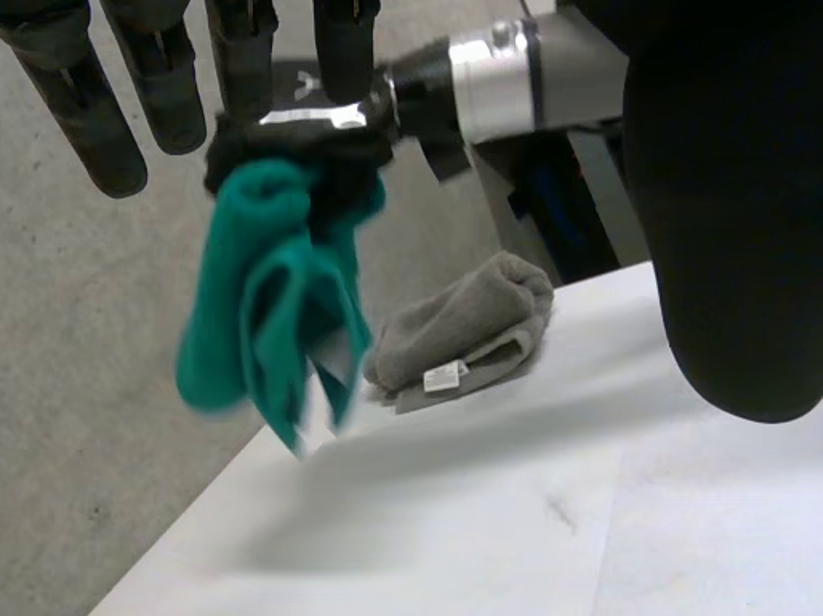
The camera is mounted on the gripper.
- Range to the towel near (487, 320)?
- I'd say 25.1 in.
